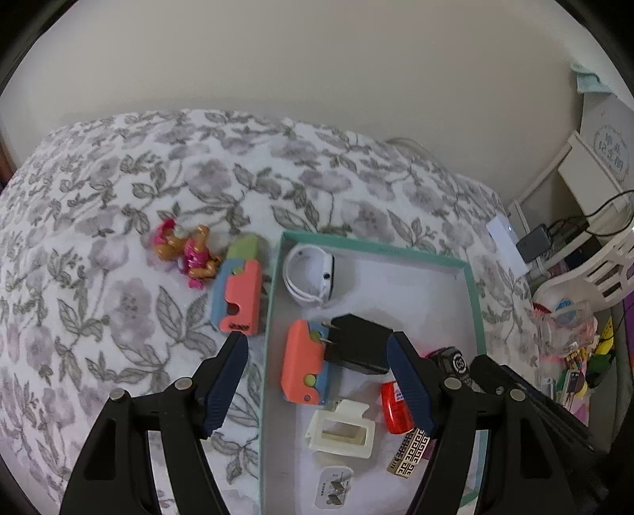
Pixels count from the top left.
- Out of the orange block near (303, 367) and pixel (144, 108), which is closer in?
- The orange block near (303, 367).
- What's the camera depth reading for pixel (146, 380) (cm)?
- About 16.6 centimetres.
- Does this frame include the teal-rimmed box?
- Yes.
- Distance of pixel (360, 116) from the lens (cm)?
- About 38.6 centimetres.
